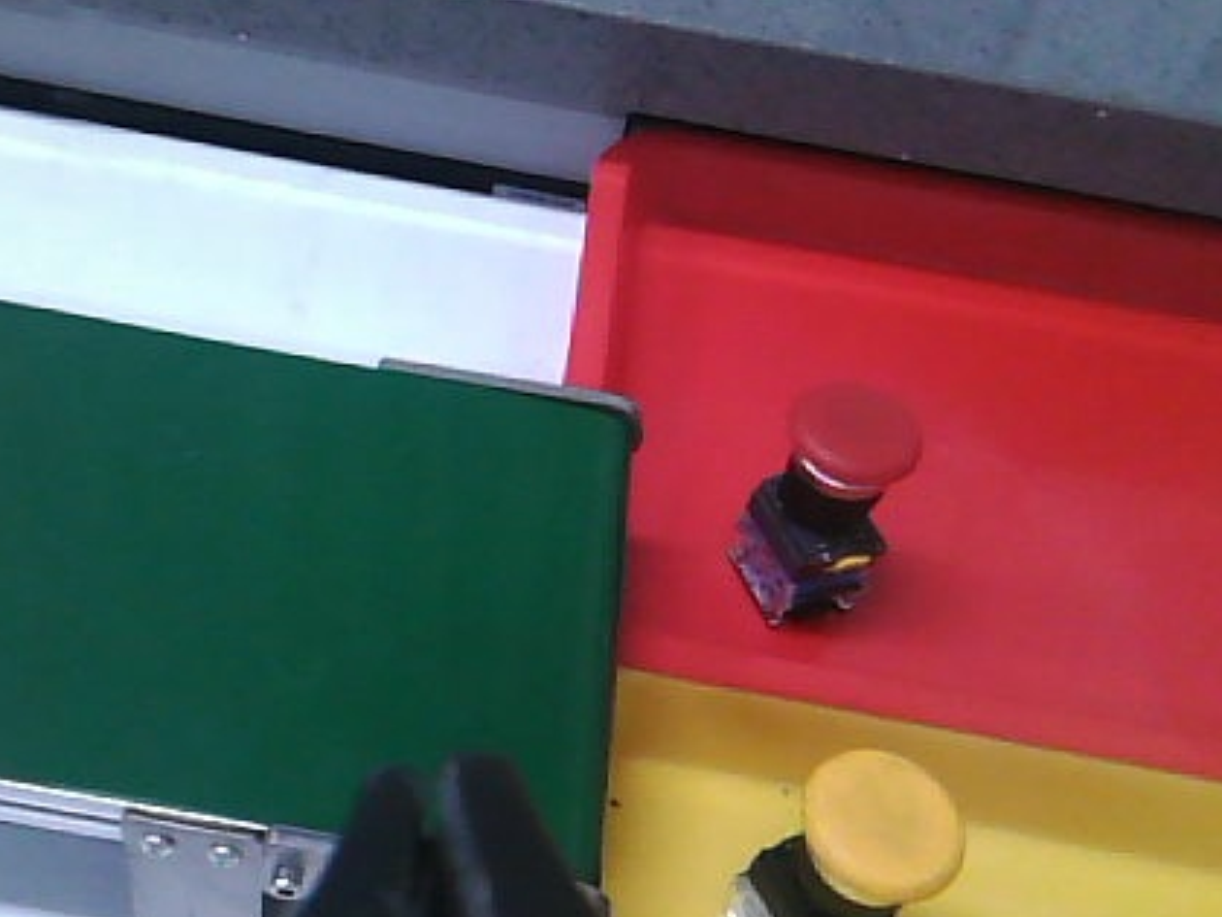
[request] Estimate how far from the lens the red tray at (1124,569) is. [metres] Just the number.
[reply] 0.489
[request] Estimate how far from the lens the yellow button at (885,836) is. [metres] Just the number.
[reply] 0.334
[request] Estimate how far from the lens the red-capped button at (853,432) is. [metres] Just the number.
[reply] 0.413
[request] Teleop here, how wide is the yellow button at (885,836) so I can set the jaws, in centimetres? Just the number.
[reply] 3.7
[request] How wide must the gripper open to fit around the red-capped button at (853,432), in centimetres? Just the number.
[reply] 3.6
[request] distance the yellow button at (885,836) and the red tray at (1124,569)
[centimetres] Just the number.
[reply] 20.9
